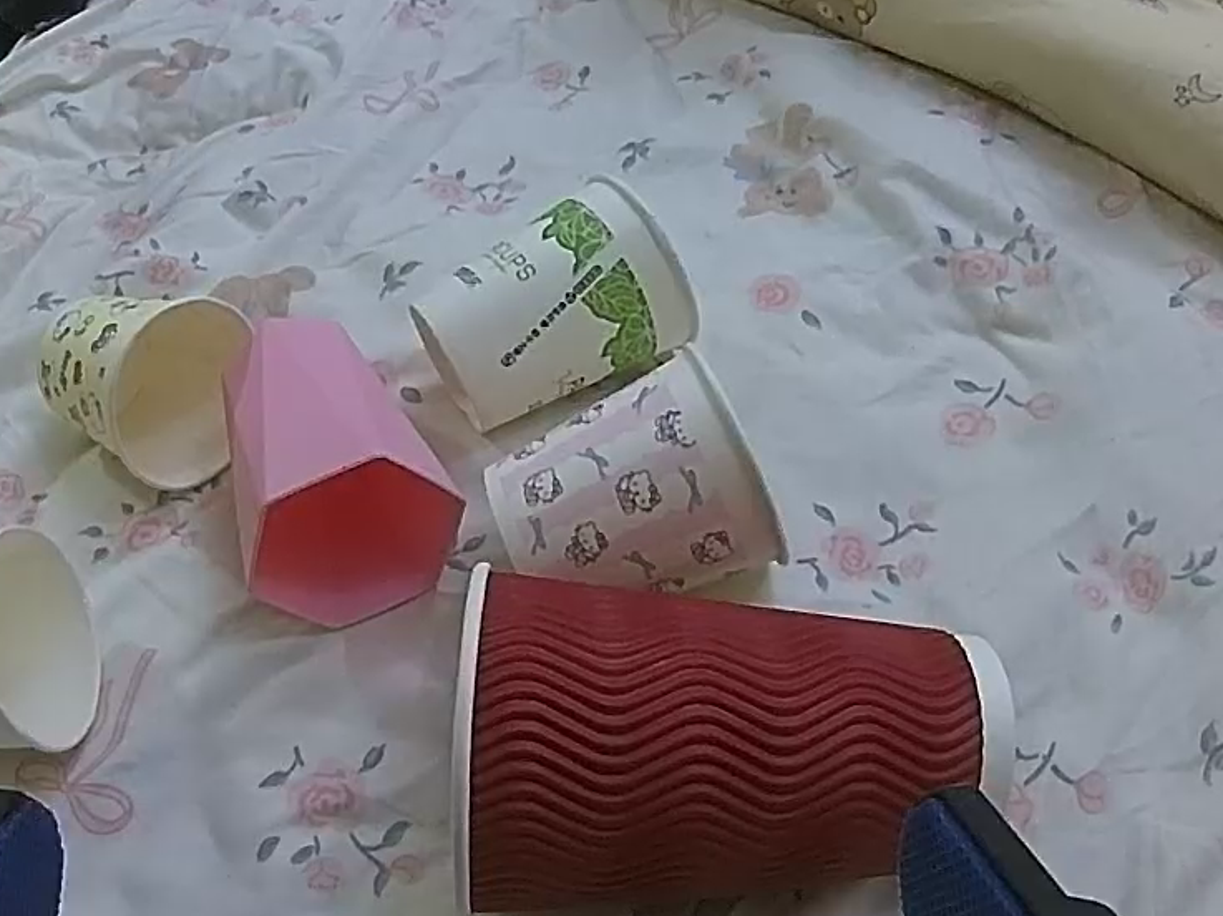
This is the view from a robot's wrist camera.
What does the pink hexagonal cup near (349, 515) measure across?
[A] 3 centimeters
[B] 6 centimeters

B

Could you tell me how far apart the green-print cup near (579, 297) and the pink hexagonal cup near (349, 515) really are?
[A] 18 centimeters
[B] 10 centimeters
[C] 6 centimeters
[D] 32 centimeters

B

